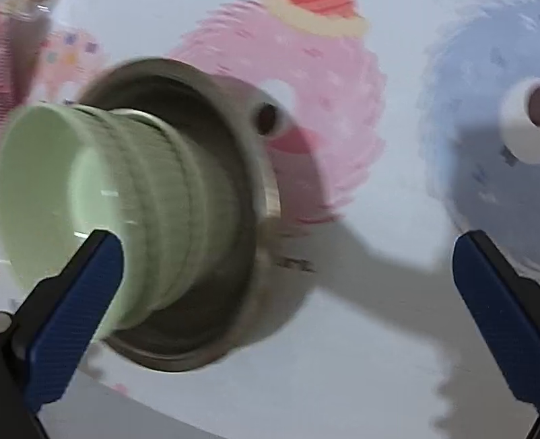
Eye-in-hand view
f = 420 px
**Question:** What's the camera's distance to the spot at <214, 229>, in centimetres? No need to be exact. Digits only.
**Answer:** 21

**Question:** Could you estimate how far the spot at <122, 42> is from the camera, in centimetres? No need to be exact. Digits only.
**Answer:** 29

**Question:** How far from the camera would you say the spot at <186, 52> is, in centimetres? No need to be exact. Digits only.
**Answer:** 26

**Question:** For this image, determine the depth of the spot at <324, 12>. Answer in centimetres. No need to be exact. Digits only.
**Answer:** 22

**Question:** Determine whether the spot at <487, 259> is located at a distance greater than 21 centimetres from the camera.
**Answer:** No

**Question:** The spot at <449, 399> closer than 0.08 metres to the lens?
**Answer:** No

